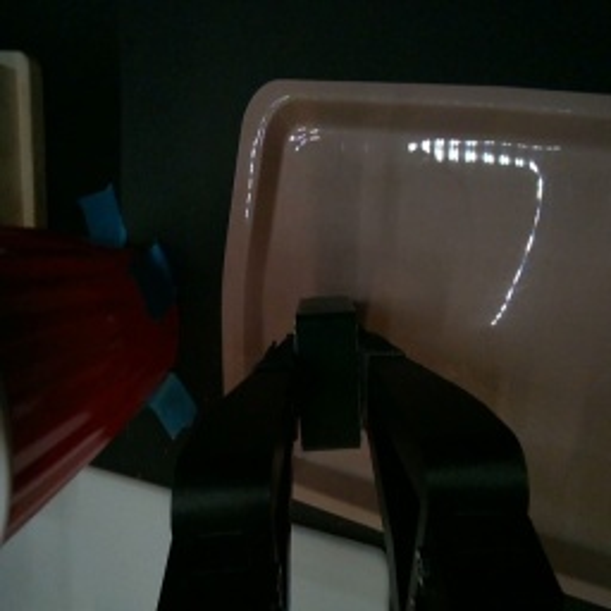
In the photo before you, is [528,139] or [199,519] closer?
[199,519]

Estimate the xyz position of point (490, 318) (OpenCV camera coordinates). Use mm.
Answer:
(78, 4, 159)

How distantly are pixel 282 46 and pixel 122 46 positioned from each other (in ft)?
0.29

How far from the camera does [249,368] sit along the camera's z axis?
0.19m

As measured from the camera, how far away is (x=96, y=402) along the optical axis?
0.14 meters

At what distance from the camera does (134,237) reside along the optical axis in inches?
7.98

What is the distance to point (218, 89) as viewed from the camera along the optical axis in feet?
0.59

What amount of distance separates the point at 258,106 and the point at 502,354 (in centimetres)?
13.4

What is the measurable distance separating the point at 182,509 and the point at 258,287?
11.9 centimetres

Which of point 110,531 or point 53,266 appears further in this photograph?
point 110,531

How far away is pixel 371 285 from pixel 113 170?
0.481ft

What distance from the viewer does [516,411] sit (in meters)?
0.16

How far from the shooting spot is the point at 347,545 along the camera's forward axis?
189 mm

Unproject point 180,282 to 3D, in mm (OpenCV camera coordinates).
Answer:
(-68, -10, 199)

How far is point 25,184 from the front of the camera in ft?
0.67

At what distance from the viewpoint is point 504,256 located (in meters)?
0.15

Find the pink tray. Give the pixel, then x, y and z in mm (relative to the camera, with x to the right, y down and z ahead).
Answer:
[406,215], at (43, -30, 163)
